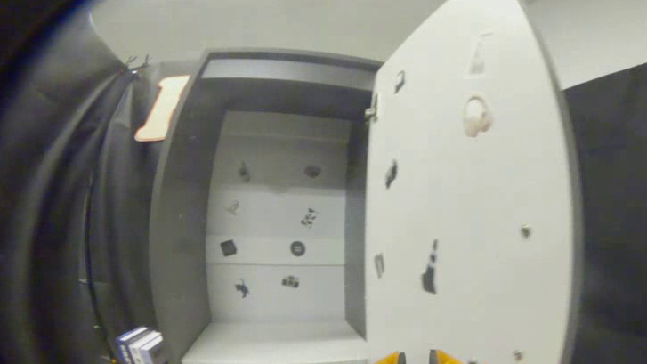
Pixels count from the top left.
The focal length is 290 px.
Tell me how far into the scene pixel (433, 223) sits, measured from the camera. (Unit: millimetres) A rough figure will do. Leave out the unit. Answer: 260
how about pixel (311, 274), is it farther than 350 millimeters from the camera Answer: Yes.
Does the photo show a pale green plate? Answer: No.
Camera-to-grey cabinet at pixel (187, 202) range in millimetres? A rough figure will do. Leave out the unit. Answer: 541
